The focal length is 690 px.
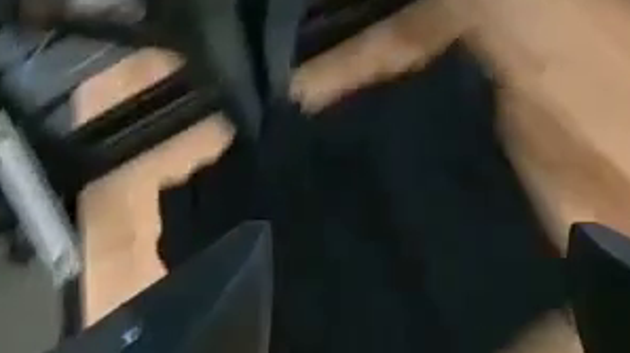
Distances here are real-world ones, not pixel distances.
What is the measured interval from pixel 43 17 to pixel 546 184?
335 mm

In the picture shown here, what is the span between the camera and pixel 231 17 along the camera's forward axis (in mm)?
301

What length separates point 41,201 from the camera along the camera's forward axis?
64.4 cm

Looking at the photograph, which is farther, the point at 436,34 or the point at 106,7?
the point at 436,34

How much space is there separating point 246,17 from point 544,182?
25.8 centimetres

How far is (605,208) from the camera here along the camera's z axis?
17.14 inches

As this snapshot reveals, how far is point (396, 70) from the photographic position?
615 millimetres

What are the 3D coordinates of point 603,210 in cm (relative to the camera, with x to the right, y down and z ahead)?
(18.7, 2.2, 43.5)

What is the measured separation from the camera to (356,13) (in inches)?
26.54

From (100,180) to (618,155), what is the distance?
0.493m

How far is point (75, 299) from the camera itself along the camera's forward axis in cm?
61.2

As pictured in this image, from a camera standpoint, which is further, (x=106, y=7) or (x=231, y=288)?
(x=106, y=7)

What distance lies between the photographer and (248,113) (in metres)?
0.311

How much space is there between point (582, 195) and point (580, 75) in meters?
0.116

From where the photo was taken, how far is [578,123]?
1.597ft

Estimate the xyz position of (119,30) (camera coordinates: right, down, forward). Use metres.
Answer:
(-0.085, -0.064, 0.306)

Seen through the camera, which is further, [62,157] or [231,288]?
[62,157]
